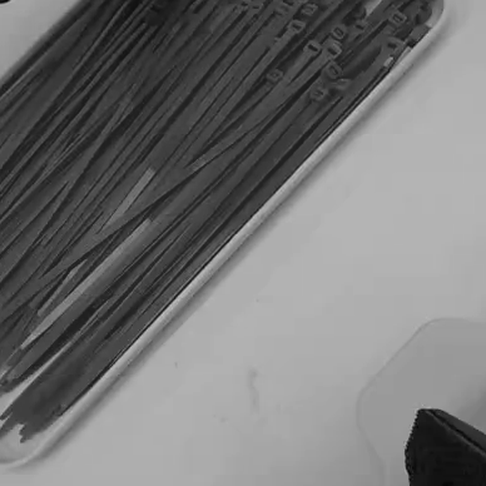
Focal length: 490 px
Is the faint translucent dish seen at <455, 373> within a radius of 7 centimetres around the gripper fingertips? no
